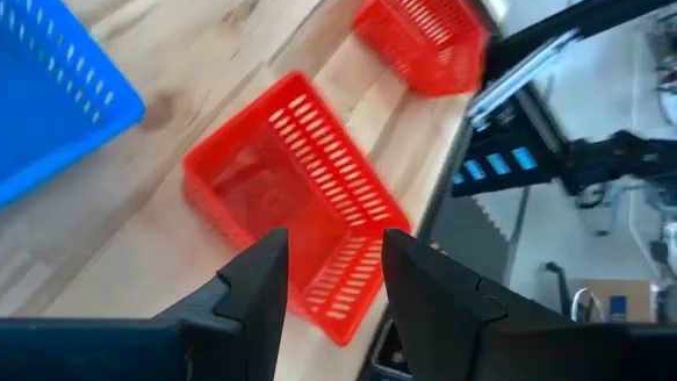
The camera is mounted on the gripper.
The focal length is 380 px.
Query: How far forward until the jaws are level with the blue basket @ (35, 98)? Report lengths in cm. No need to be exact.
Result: 12
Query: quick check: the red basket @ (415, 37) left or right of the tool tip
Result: right
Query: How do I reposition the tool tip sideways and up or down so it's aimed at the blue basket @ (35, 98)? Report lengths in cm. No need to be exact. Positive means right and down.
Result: -17, -3
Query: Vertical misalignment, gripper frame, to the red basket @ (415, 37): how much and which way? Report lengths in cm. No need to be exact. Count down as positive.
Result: -6
